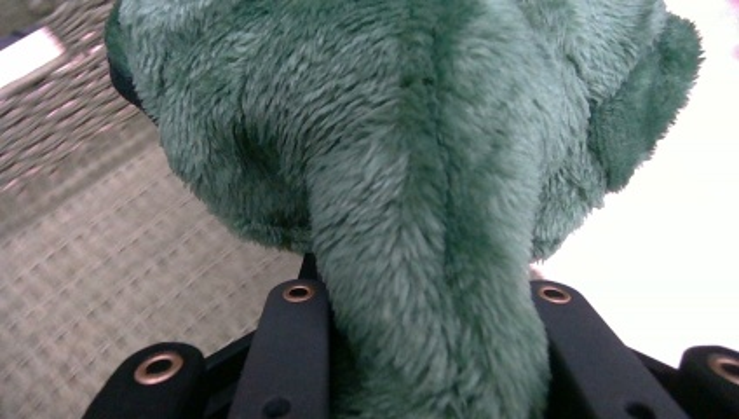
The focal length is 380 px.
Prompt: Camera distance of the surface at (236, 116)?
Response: Looks like 7.8cm.

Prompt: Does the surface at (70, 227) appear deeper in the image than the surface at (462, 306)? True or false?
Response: True.

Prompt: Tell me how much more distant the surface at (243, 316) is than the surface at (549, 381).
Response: By about 18.6cm.

